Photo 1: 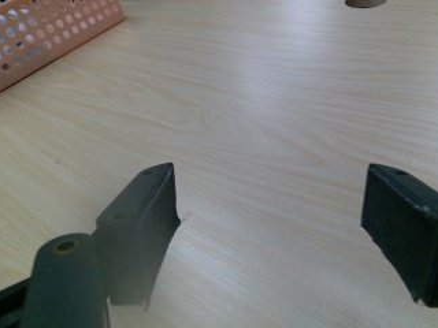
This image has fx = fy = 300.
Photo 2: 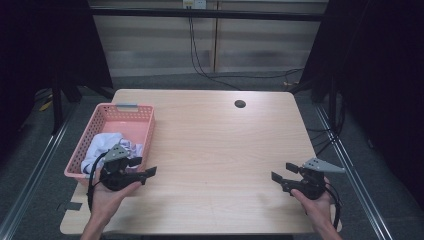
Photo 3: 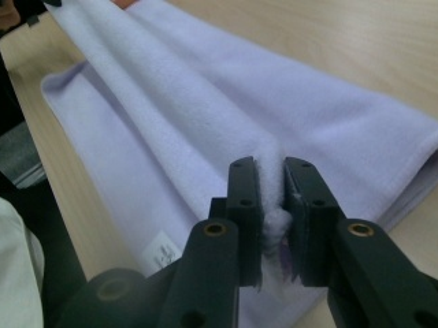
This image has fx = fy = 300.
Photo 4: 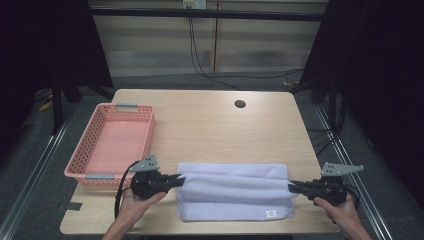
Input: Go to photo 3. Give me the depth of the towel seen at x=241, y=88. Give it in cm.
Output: 23.7 centimetres
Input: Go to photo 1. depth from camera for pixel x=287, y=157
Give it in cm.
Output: 21.0 centimetres
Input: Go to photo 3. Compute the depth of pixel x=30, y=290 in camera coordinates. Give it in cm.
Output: 24.2 centimetres
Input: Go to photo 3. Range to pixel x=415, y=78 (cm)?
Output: 20.2 centimetres
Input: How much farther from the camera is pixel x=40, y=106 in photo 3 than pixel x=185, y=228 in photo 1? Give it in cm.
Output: 17.5 centimetres
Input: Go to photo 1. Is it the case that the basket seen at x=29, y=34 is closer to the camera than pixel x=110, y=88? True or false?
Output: False
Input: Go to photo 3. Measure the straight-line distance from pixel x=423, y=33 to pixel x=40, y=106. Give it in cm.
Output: 40.0 centimetres
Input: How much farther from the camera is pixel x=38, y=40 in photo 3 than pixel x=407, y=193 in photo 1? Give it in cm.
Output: 43.6 centimetres
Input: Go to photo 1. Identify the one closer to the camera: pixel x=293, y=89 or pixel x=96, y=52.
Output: Pixel x=293, y=89
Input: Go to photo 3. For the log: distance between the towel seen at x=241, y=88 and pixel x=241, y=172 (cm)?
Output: 15.7 centimetres
